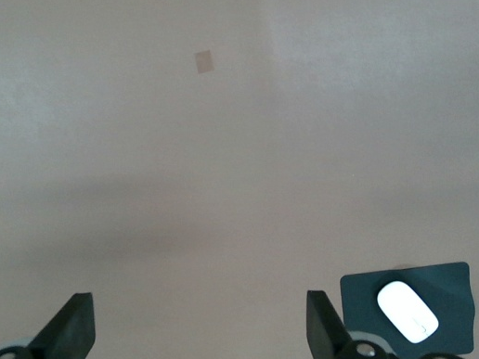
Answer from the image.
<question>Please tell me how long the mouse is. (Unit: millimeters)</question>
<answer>about 107 mm</answer>
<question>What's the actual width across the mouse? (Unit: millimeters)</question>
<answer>about 59 mm</answer>
